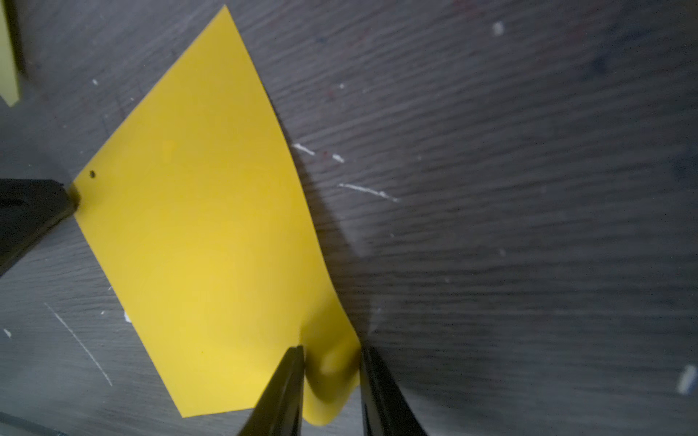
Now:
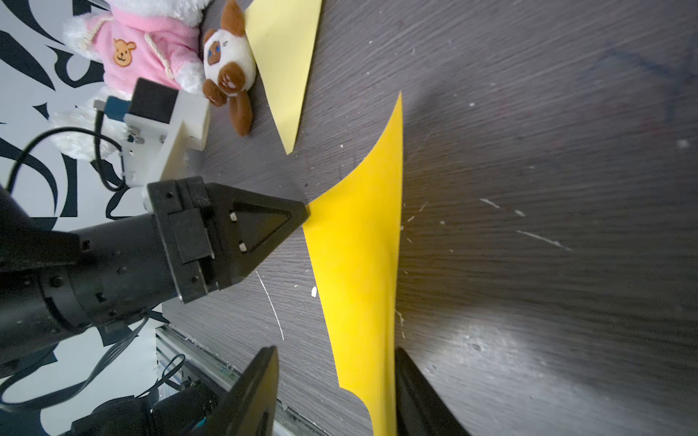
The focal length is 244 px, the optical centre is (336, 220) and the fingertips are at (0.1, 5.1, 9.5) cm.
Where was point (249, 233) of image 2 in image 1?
out of view
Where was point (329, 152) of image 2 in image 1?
[80, 94]
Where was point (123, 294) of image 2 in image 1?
out of view
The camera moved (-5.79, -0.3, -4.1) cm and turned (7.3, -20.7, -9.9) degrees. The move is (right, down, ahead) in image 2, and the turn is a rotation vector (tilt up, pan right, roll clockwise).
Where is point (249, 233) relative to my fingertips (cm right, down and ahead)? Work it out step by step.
Match in image 1: out of view, so can't triangulate
Depth by eye ~ 17.8 cm
Right of the camera = (x - centre x) * depth / focal length = (249 - 336) * 17.8 / 244 = -6.3 cm
Down from the camera = (y - centre y) * depth / focal length = (233 - 220) * 17.8 / 244 = 0.9 cm
From the fingertips = (right, down, depth) - fingertips = (-6.3, 0.9, 17.8) - (0.1, 5.1, 9.5) = (-6.4, -4.2, 8.3) cm
Between the fingers? no
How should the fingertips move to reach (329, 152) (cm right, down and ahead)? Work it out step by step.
Match in image 1: (80, 94)
Lens distortion: small
Corrected for the turn = (80, 94) rotated by (-7.3, 20.7, 9.9) degrees = (241, 130)
Parallax in x = 241 - 329 = -88 px
Pixels from centre = 241 - 336 = -95 px
Depth = (focal length * move right - pixels from centre * move ahead) / parallax = (244 * (-5.79) - (-95) * (-4.1)) / (-88) = (-1412.76 - 389.5) / (-88) = -1802.26 / (-88) = 20.5 cm
Right of the camera ~ -0.6 cm
Down from the camera ~ -5.3 cm
From the fingertips = (right, down, depth) - fingertips = (-0.6, -5.3, 20.5) - (0.1, 5.1, 9.5) = (-0.7, -10.4, 11.0) cm
Between the fingers? no
